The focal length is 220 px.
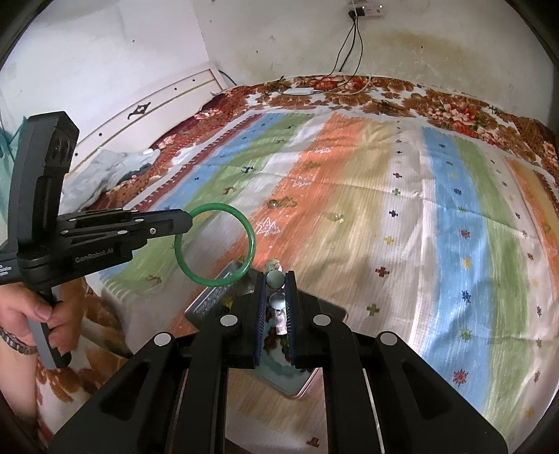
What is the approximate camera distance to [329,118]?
63.5 cm

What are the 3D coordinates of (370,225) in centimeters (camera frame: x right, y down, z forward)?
(14.6, -0.6, 32.1)

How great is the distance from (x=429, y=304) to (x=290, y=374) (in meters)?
0.195

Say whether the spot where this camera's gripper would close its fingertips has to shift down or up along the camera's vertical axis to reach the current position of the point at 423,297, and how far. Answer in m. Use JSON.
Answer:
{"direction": "down", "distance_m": 0.050}

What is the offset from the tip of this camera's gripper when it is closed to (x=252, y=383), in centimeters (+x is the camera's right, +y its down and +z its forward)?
(-3.0, 13.4, 6.2)

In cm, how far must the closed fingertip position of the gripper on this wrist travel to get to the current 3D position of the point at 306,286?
15.3

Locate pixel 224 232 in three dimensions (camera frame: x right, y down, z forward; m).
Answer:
(-0.094, 0.006, 0.363)

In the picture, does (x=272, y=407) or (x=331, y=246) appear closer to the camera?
(x=272, y=407)

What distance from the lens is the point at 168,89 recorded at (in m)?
0.876

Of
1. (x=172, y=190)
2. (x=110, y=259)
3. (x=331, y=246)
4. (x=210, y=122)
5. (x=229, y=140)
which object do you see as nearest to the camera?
(x=110, y=259)

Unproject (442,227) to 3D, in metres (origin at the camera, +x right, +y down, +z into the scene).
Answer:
(0.273, -0.003, 0.283)

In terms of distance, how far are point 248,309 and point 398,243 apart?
27.7 centimetres

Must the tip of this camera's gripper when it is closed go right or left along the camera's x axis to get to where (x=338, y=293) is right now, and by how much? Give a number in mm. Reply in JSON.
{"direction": "right", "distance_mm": 75}

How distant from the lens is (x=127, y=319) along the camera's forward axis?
9.81 inches

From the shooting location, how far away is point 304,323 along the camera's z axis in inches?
3.13

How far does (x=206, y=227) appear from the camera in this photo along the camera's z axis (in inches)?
14.92

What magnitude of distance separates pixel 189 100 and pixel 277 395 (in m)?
1.307

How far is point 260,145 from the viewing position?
58.6cm

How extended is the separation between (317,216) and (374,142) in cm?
31.3

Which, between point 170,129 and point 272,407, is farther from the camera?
point 170,129

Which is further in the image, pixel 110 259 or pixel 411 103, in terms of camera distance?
pixel 411 103

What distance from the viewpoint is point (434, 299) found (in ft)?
0.695

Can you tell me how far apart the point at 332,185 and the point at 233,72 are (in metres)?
1.198

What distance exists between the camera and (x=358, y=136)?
530mm

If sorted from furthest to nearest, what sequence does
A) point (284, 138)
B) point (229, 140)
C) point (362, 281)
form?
point (229, 140), point (284, 138), point (362, 281)

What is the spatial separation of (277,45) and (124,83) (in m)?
0.821

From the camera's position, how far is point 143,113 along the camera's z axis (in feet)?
2.606
